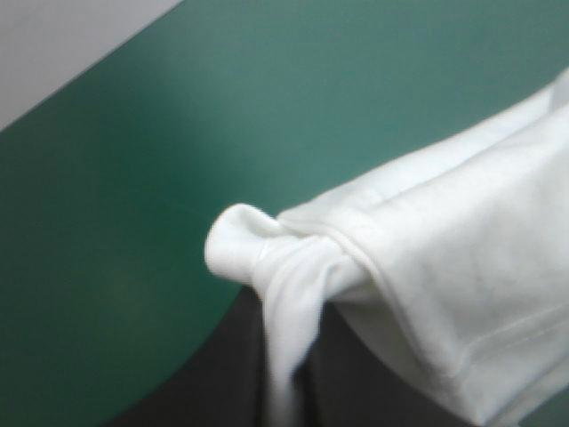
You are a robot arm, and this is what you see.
### Give the depth of pixel x=224, y=354 relative to the camera. Measure in cm. Just the number.
7.9

### checking depth order, pixel x=393, y=398 or pixel x=55, y=76 nearer the camera?
pixel x=393, y=398

### Can you measure pixel x=146, y=398 to pixel x=62, y=131? Measure in cm. Just the number.
57.5

### camera to pixel x=146, y=398 distance pls
Measure in cm. Just the number.
6.6

### Is it the case that pixel x=406, y=398 is closer to the camera than pixel x=62, y=131? Reply YES or NO.
YES

### distance camera pixel x=178, y=321
Measure in cm. Just the number.
42.3

### If you stretched a string from pixel x=55, y=76 straight to pixel x=406, y=398, how long would it be? Measure in cm. Just the number.
66.0

